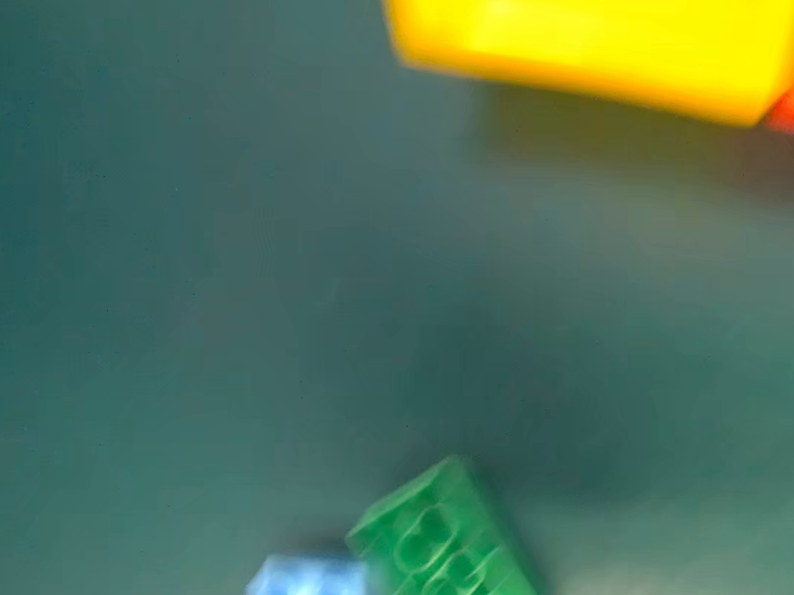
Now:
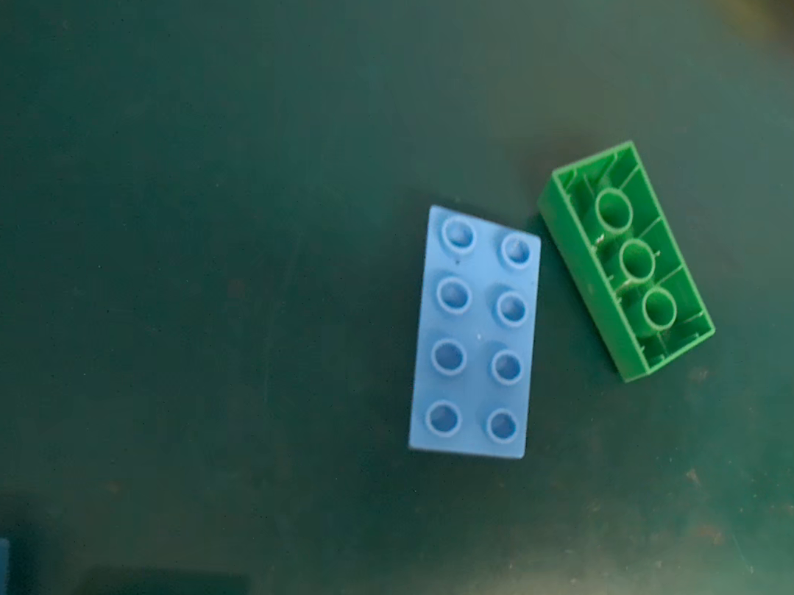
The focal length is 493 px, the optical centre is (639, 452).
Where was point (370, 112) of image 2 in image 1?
[243, 472]
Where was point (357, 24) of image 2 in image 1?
[235, 402]
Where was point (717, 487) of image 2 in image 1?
out of view
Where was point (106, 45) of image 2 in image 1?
[73, 475]
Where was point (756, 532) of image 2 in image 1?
out of view
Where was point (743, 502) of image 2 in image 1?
out of view
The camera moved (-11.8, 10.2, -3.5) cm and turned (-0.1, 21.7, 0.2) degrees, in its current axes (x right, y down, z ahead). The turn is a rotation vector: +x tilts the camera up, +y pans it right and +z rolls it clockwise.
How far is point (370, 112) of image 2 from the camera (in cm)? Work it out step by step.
Same point in image 1: (243, 472)
Lens distortion: small, but non-square pixels can throw off triangulation
Estimated depth ≈ 14.8 cm
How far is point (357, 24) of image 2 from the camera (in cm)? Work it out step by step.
Same point in image 1: (235, 402)
Lens distortion: small, but non-square pixels can throw off triangulation
Estimated depth ≈ 14.7 cm
